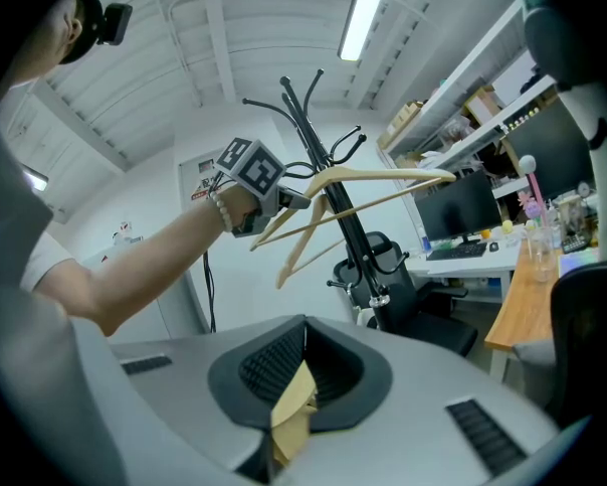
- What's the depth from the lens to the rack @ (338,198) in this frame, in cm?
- Estimated at 39 cm.
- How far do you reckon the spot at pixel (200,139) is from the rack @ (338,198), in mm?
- approx 1368 mm
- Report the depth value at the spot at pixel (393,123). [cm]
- I'd estimate 108 cm.
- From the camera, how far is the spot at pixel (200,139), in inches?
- It's about 39 in away.
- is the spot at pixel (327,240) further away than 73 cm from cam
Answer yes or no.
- yes
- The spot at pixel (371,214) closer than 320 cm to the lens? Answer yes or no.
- yes
